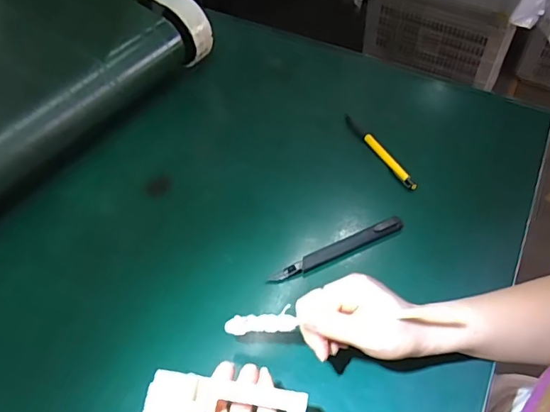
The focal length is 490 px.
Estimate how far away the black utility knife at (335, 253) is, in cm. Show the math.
Edge pixels: (268, 281), (401, 221)
Physical size parallel to the image plane ≈ 15.4 cm
Size in the image = √((401 − 268)² + (281 − 221)²) = 146 px
Distance from the camera = focal length × physical size / size in the image = 490 × 15.4 / 146 = 51.7 cm
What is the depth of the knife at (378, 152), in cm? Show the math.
Edge pixels: (345, 115), (416, 189)
Physical size parallel to the image plane ≈ 12.5 cm
Size in the image = √((416 − 345)² + (189 − 115)²) = 103 px
Distance from the camera = focal length × physical size / size in the image = 490 × 12.5 / 103 = 59.5 cm
